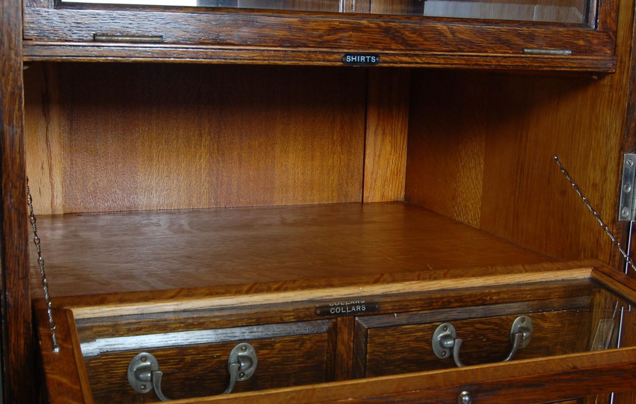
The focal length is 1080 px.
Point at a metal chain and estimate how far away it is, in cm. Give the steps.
Location: (42, 270)
Opposite edges: (26, 177), (57, 351)
Size in the image = √((57 − 26)² + (351 − 177)²) = 177 px
Physical size ≈ 16.8 cm
Distance = focal length × physical size / size in the image = 1080 × 16.8 / 177 = 102.5 cm
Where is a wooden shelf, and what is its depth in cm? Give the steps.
Location: (255, 247)
Opposite edges: (30, 251), (549, 259)
Size in the image = √((549 − 30)² + (259 − 251)²) = 519 px
Physical size ≈ 64.4 cm
Distance = focal length × physical size / size in the image = 1080 × 64.4 / 519 = 134.0 cm
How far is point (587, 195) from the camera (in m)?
1.27
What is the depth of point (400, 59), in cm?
113.6
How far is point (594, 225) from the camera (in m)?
1.25
